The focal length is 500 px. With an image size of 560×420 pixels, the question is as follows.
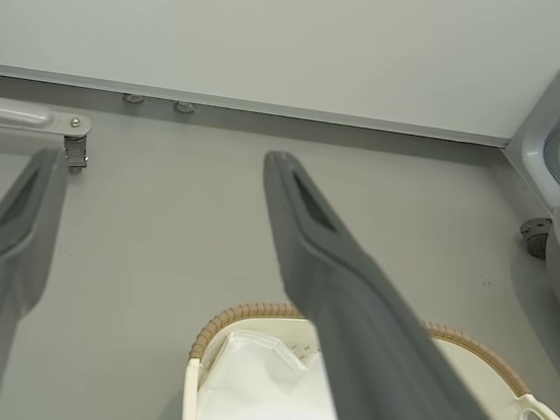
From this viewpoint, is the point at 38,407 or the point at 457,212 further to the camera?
the point at 457,212

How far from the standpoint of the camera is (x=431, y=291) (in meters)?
0.761

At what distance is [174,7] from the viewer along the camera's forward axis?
672 mm

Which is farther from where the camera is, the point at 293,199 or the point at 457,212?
the point at 457,212

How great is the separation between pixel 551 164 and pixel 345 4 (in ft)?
1.573

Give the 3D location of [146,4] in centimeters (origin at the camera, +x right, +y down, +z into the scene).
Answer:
(-18.5, -29.5, 66.1)

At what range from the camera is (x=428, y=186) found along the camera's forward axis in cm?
92.1

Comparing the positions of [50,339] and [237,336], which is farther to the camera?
[50,339]

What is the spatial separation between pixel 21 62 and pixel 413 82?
0.625 metres

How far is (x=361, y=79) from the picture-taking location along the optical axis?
81.8 cm

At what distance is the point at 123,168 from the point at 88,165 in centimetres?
5.4

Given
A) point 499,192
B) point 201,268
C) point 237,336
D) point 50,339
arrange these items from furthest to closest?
point 499,192, point 201,268, point 50,339, point 237,336

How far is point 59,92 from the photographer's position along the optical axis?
2.651ft

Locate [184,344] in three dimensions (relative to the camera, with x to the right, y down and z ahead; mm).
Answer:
(-110, 156, 587)

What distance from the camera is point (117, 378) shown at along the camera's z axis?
0.534 m

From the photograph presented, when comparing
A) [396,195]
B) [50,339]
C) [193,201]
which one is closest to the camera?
[50,339]

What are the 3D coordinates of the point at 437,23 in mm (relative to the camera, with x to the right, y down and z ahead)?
(228, -274, 766)

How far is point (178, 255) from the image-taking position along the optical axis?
66.3 centimetres

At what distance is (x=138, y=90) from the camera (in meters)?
0.766

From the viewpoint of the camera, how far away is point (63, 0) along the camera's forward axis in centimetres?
63.2

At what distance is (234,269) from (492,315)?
35.1 centimetres

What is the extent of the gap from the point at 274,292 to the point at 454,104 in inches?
17.85

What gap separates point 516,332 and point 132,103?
2.174 feet
